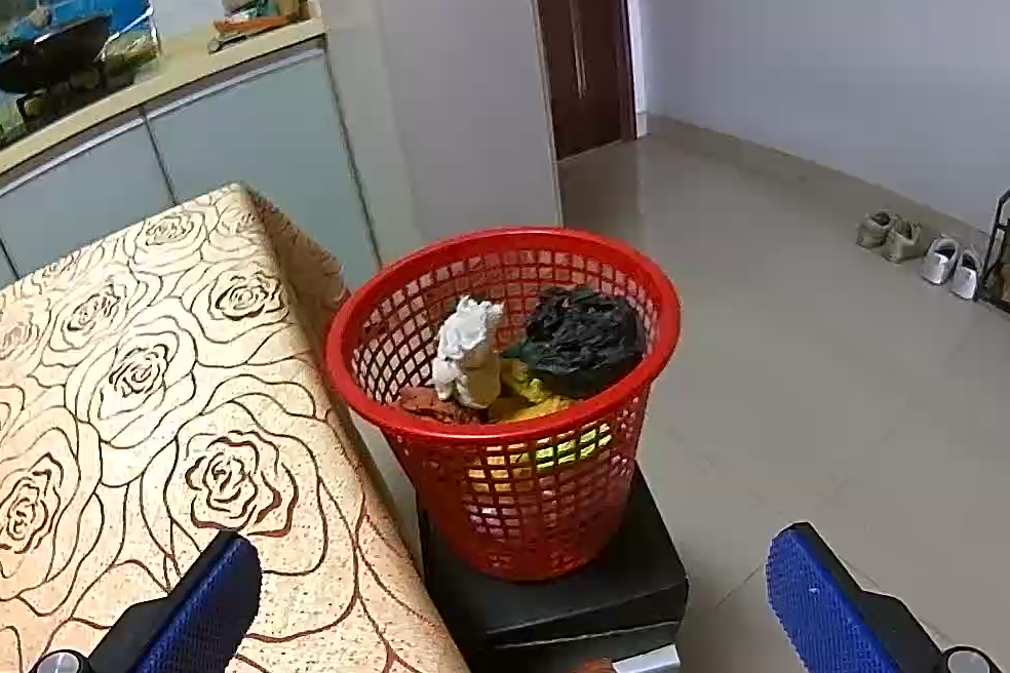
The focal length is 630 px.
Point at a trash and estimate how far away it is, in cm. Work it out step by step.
Pixel: (584, 343)
Edge pixels: (549, 390), (610, 295)
Size in the image = sqrt((610 - 549)**2 + (390 - 295)**2) = 113 px
True size ~ 6.9 cm
Depth = focal length * true size / size in the image = 630 * 6.9 / 113 = 38.5 cm
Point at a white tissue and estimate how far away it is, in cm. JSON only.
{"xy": [465, 361], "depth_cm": 38.2}
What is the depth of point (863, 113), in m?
1.63
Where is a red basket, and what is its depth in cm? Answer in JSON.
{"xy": [528, 501], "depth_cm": 34.8}
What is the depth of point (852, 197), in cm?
178.8
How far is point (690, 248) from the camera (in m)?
1.70
